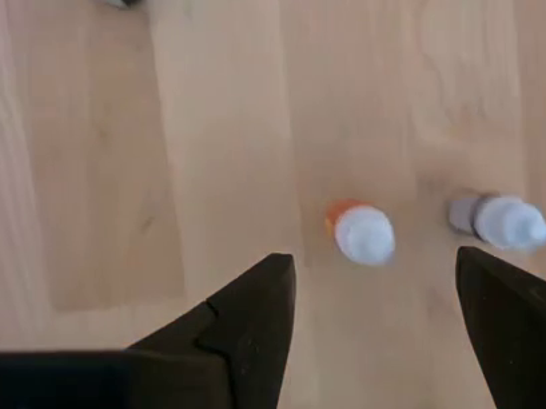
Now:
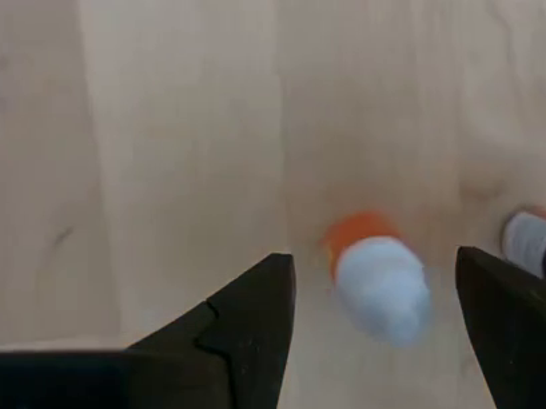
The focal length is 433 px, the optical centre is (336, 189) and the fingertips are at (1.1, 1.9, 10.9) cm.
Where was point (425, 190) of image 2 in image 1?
[391, 181]
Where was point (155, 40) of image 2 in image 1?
[207, 94]
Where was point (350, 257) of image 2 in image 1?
[343, 220]
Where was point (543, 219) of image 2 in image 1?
[472, 194]
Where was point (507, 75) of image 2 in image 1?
[441, 105]
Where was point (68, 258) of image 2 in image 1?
[150, 239]
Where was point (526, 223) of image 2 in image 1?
[461, 198]
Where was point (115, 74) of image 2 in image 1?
[181, 117]
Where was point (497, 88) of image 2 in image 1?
[435, 113]
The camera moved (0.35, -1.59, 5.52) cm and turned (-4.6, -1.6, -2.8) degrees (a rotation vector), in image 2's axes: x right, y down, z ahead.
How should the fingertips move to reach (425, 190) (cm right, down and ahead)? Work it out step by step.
Match in image 1: (391, 181)
Lens distortion: small
With the camera's turn undone = (391, 181) rotated by (4.6, 1.6, 2.8) degrees = (405, 149)
Parallax in y = 149 - 190 = -41 px
Pixels from centre = 149 - 189 = -40 px
Depth = (focal length * move down - pixels from centre * move ahead) / parallax = (433 * (-1.59) - (-40) * 5.52) / (-41) = (-688.47 - (-220.8)) / (-41) = -467.67 / (-41) = 11.4 cm
Right of the camera = (x - centre x) * depth / focal length = (425 - 336) * 11.4 / 433 = 2.3 cm
Down from the camera = (y - centre y) * depth / focal length = (190 - 189) * 11.4 / 433 = 0.0 cm
Offset = (right, down, depth) - fingertips = (2.3, 0.0, 11.4) - (1.1, 1.9, 10.9) = (1.2, -1.9, 0.5) cm
Would closing now pinch that exact spot? maybe
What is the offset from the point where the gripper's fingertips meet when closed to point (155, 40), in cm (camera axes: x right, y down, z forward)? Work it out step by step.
Match in image 1: (207, 94)
Lens distortion: small
With the camera's turn undone = (207, 94) rotated by (4.6, 1.6, 2.8) degrees = (223, 52)
Parallax in x = 223 - 155 = 68 px
Pixels from centre = 223 - 336 = -113 px
Depth = (focal length * move right - pixels from centre * move ahead) / parallax = (433 * 0.35 - (-113) * 5.52) / 68 = (151.55 - (-623.76)) / 68 = 775.31 / 68 = 11.4 cm
Right of the camera = (x - centre x) * depth / focal length = (155 - 336) * 11.4 / 433 = -4.8 cm
Down from the camera = (y - centre y) * depth / focal length = (40 - 189) * 11.4 / 433 = -3.9 cm
Offset = (right, down, depth) - fingertips = (-4.8, -3.9, 11.4) - (1.1, 1.9, 10.9) = (-5.9, -5.8, 0.5) cm
Would closing now pinch that exact spot? no
